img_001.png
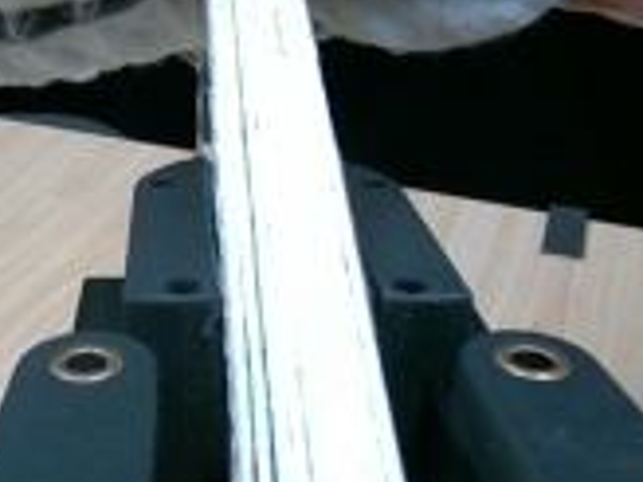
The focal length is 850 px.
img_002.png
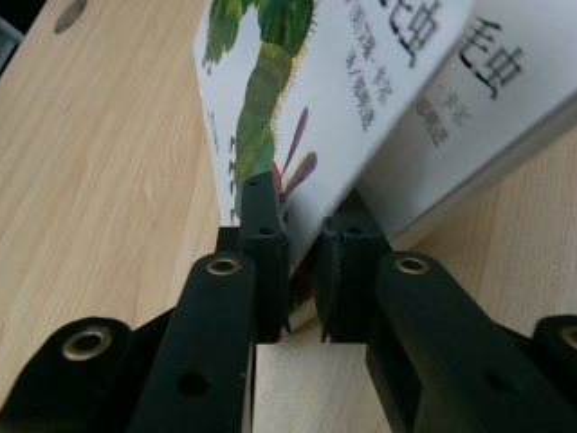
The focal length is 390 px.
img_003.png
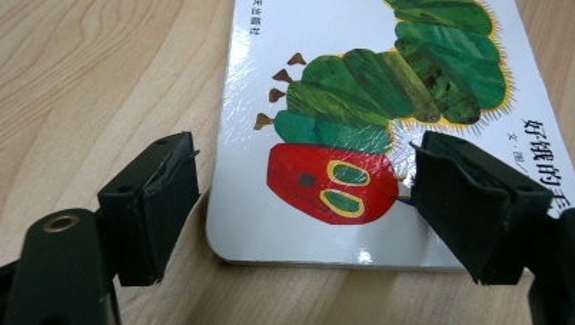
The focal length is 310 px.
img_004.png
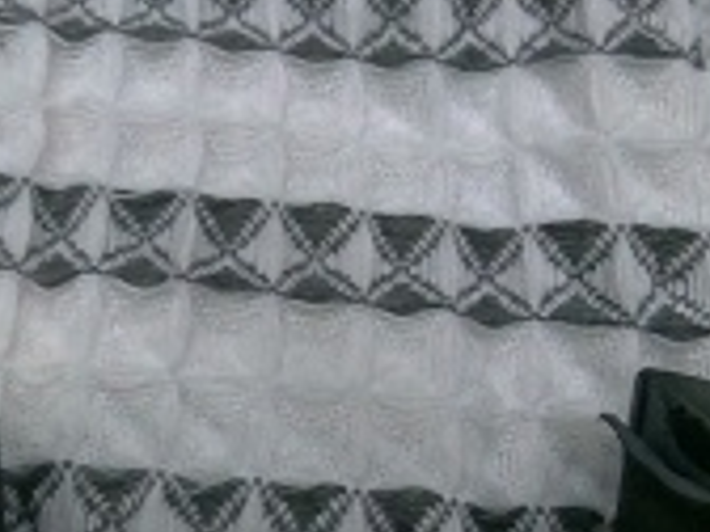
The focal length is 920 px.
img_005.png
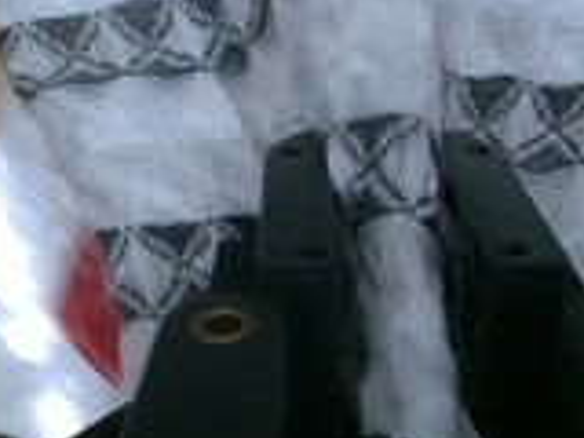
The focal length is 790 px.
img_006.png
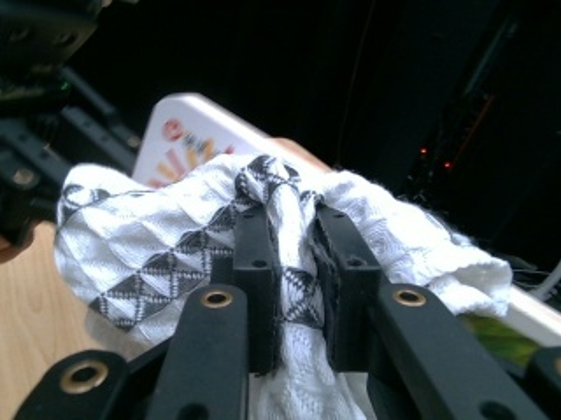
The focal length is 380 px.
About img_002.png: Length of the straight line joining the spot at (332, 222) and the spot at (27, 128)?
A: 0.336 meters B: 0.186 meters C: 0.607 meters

A

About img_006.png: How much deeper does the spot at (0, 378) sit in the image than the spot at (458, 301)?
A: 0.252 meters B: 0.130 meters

B

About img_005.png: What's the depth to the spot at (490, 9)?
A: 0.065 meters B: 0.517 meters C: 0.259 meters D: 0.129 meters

D

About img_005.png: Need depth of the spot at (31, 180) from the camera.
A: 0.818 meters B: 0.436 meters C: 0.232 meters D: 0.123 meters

D

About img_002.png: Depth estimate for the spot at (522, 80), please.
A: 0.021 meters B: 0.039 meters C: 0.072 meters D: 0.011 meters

C

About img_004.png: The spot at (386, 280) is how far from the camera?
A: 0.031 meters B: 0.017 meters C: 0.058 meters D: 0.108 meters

D

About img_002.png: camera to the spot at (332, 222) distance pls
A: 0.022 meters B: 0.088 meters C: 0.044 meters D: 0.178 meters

B

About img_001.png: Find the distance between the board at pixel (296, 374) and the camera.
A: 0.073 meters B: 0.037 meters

A

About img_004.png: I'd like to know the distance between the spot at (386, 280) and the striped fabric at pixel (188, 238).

0.024 meters.

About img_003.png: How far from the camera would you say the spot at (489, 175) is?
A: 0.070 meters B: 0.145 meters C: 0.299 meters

A

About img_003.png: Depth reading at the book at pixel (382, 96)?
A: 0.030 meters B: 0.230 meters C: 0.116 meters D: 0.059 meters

C

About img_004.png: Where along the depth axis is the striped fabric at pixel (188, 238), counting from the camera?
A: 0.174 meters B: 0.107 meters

B

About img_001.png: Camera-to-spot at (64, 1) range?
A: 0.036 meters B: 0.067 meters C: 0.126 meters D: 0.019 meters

C

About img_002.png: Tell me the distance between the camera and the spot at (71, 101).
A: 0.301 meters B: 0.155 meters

A

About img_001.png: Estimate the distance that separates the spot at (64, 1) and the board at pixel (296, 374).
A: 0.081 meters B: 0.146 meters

A

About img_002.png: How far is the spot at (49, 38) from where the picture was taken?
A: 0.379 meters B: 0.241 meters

A

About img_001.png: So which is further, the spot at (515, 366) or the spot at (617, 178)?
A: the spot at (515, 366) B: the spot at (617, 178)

B

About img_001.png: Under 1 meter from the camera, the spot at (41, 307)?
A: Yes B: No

A

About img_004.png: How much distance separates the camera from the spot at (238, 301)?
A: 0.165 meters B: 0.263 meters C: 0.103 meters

C

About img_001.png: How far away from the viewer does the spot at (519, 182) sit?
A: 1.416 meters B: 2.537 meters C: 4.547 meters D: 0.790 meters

D

